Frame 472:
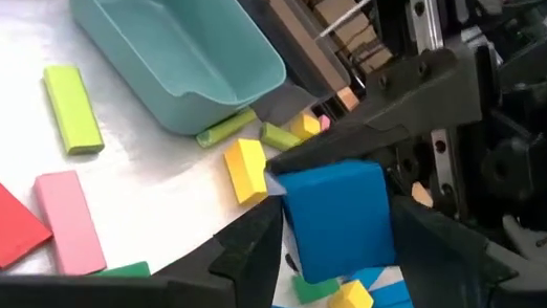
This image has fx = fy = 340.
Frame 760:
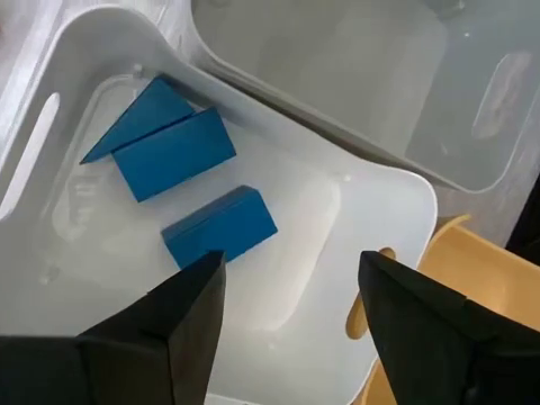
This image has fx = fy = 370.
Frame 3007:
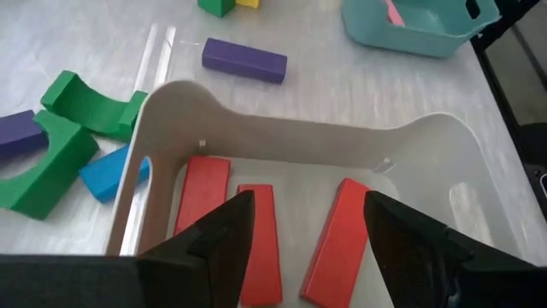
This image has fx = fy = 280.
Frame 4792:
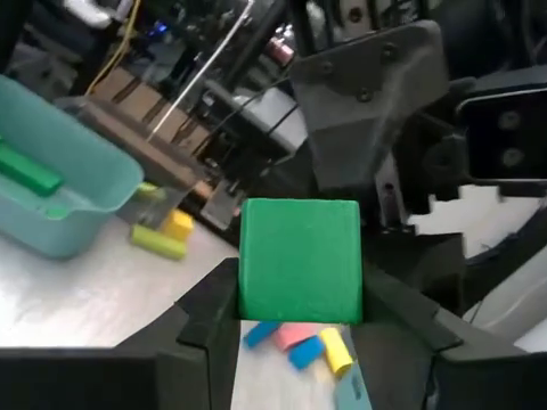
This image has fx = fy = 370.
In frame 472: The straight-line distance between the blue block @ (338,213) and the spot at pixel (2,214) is 216 millimeters.
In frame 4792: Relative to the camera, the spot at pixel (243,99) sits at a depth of 911 millimeters.
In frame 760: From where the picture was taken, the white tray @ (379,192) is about 233 millimeters away.
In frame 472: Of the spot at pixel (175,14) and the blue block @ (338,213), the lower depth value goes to the blue block @ (338,213).
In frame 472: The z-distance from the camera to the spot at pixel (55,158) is 263 millimeters.
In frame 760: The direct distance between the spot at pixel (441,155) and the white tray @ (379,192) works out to 55 millimeters.
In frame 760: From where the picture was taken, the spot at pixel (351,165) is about 227 millimeters away.
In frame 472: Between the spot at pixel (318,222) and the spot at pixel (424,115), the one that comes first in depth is the spot at pixel (318,222).
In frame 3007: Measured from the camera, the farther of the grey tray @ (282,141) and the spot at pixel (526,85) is the spot at pixel (526,85).
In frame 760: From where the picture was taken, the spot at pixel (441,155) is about 250 millimeters away.
